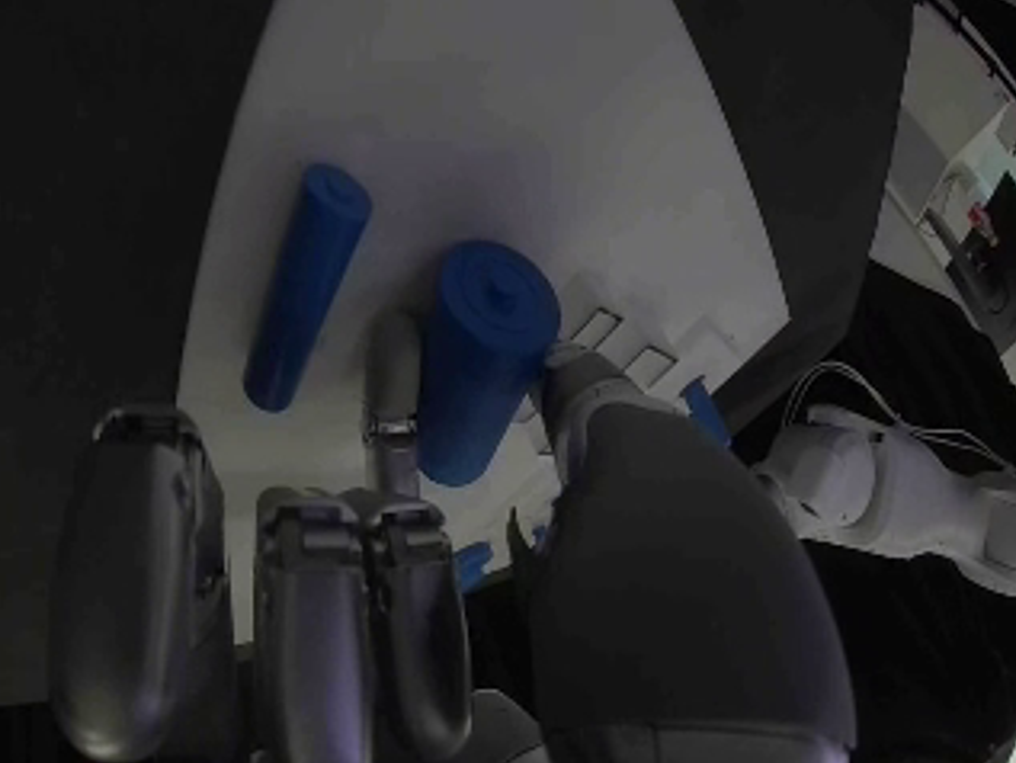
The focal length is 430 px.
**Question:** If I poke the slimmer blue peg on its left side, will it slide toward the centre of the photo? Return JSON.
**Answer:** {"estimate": "yes"}

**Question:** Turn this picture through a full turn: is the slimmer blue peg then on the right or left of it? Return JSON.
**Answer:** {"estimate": "left"}

